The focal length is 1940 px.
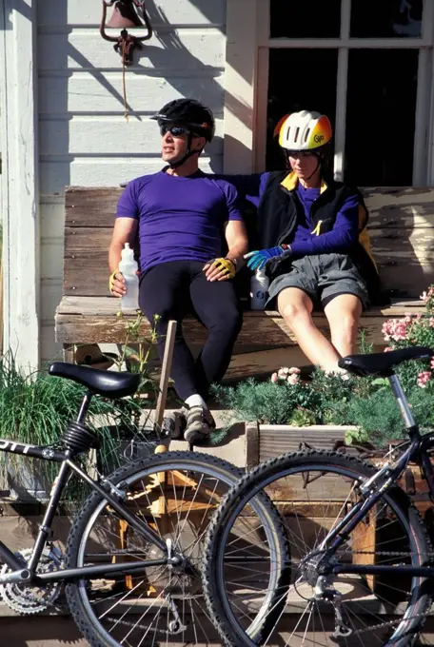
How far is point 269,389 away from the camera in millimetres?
8383

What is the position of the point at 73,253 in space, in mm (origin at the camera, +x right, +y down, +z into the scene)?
(-802, -391, 10875)

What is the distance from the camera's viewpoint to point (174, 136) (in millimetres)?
10195

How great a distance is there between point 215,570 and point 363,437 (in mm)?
1432

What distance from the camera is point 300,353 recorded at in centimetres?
1109

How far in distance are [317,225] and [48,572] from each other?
394 centimetres

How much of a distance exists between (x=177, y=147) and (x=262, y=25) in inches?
48.5

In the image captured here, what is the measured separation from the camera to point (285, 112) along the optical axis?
37.4 ft

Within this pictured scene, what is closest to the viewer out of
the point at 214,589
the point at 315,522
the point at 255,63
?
the point at 214,589

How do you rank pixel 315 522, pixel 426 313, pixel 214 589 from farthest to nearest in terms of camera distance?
pixel 426 313 → pixel 315 522 → pixel 214 589

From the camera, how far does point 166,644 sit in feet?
22.4

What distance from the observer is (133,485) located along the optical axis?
23.5ft

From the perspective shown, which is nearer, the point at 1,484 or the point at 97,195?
the point at 1,484

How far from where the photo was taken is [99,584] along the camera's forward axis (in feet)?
23.6

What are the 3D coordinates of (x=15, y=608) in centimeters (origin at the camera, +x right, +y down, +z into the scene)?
(-70, 99, 673)

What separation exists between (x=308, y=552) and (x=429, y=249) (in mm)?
4713

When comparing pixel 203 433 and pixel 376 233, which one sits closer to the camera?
pixel 203 433

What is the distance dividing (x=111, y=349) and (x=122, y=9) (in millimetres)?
2014

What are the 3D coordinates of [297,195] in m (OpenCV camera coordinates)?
(0.43, -0.68, 10.37)

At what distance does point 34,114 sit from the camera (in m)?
10.9

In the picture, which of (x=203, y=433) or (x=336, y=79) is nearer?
(x=203, y=433)

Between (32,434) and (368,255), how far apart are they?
10.8 ft

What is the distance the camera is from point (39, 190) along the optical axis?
11.1 m
